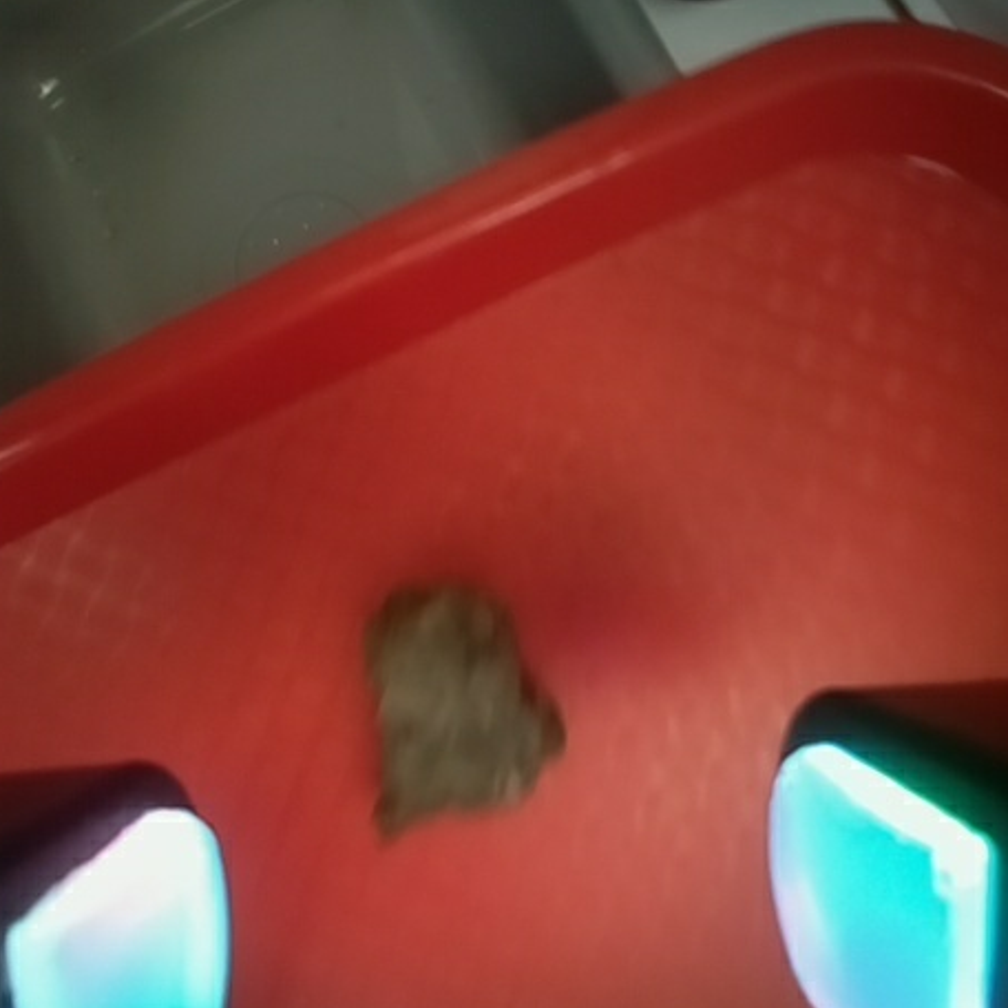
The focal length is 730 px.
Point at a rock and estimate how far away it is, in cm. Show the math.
Location: (460, 706)
Edge pixels: (456, 581), (473, 812)
Apparent size = √((473 - 456)² + (812 - 581)²) = 232 px
True size ≈ 4.1 cm
Depth = focal length × true size / apparent size = 730 × 4.1 / 232 = 12.9 cm
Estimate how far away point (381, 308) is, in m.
0.126
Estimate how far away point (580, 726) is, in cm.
12.9
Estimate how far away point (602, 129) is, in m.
0.120
